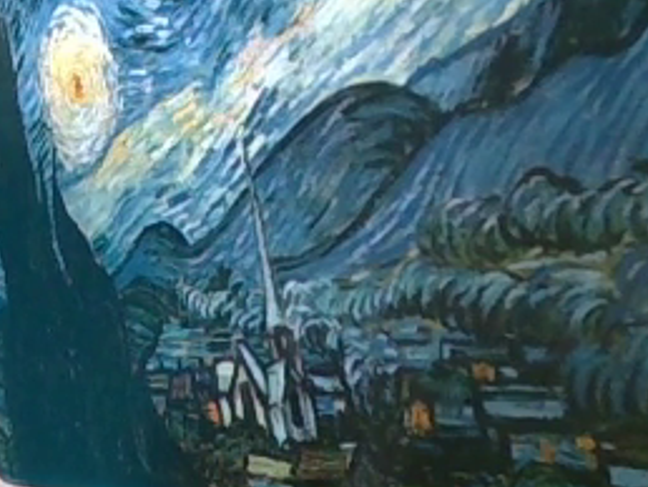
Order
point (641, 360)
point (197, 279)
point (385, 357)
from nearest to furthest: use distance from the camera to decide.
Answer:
point (641, 360) < point (385, 357) < point (197, 279)

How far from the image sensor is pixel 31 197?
5.98 inches

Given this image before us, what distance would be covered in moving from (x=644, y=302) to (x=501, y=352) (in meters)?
0.015

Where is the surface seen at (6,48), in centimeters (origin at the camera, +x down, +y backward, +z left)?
(-3.0, -15.2, 4.8)

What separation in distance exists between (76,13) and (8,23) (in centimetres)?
2.2

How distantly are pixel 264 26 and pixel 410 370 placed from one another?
0.039 metres

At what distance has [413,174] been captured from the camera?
0.090m

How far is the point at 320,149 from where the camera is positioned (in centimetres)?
10.0

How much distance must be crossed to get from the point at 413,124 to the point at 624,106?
22 millimetres

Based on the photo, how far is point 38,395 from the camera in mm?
158

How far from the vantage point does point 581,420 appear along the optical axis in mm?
79

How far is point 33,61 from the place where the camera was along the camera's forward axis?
0.477ft

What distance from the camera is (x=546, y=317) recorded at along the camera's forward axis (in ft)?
0.264

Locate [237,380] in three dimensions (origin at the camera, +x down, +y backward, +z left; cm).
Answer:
(1.6, -11.6, 1.0)

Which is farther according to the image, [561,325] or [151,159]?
[151,159]

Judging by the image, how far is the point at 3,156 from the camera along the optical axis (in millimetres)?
157

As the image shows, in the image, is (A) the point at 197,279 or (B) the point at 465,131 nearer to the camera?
(B) the point at 465,131

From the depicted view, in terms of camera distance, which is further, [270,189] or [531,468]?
[270,189]

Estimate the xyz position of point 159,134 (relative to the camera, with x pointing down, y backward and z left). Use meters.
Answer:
(-0.013, -0.122, 0.020)

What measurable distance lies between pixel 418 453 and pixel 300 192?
0.096 feet

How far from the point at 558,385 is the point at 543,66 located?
1.03 inches

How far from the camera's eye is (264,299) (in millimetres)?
109

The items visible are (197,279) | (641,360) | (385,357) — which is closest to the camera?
(641,360)
